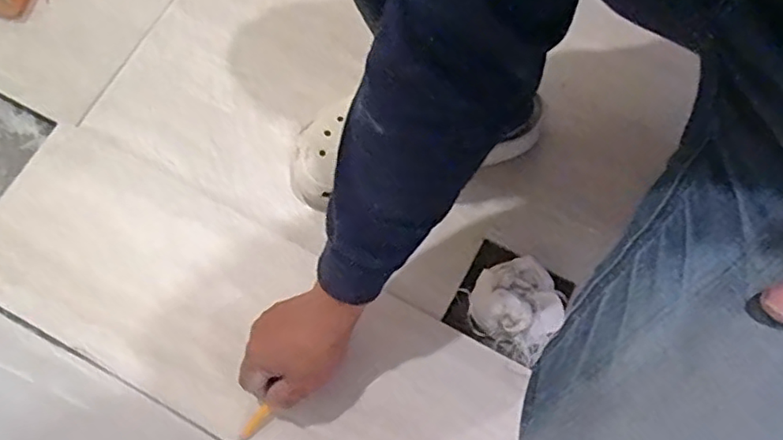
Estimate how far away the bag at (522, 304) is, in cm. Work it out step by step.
Edge pixels: (547, 271), (493, 348)
Physical size ≈ 9.2 cm
Size in pixels = √((547 - 493)² + (348 - 271)²) = 94 px
Focal length ≈ 620 px
Depth = focal length × physical size / size in pixels = 620 × 9.2 / 94 = 60.7 cm
